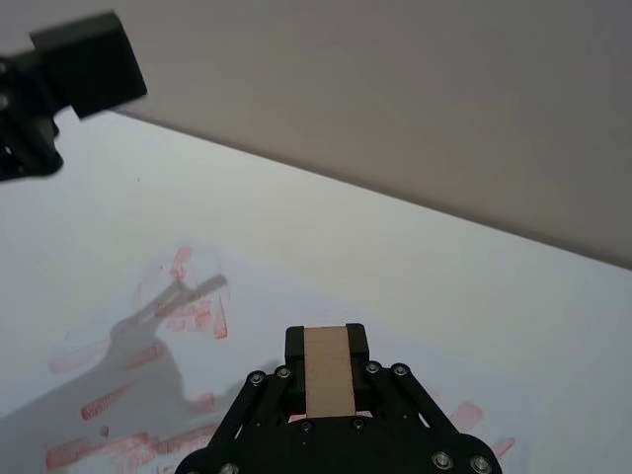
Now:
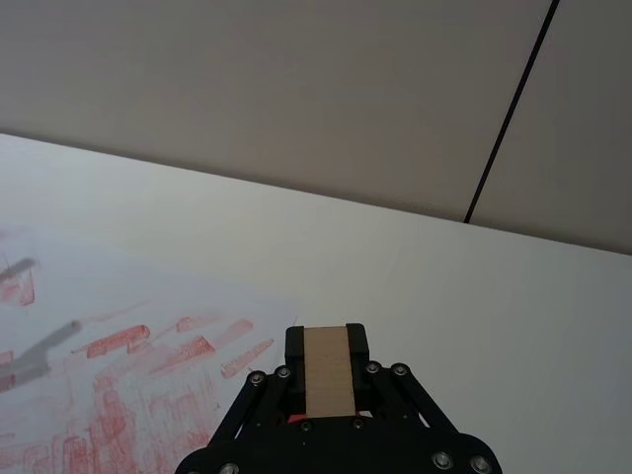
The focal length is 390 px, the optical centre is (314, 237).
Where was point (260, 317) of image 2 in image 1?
[485, 401]
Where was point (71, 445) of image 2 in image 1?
out of view
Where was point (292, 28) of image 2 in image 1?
[578, 48]
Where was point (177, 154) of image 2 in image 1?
[359, 176]
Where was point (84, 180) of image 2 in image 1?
[263, 196]
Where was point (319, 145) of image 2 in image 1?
[552, 189]
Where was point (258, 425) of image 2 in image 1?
on the gripper
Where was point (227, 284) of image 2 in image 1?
[438, 349]
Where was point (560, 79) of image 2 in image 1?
out of view
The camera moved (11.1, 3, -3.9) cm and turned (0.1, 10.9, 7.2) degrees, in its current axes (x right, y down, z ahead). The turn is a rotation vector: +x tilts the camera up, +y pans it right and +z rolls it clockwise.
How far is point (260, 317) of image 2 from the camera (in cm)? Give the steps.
Match in image 1: (485, 401)
Lens distortion: small
Without the rotation = (485, 401) rotated by (-0.1, -10.9, -7.2) degrees = (420, 374)
Disparity in x = 420 - 260 = 160 px
Pixels from centre = 420 - 314 = 106 px
Depth = (focal length × move right - pixels from centre × move ahead) / disparity = (390 × 11.1 - 106 × (-3.9)) / 160 = (4329 - (-413.4)) / 160 = 4742.4 / 160 = 29.6 cm
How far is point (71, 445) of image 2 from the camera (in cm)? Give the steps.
Match in image 1: out of view, so can't triangulate
Depth by eye ≈ 22.7 cm
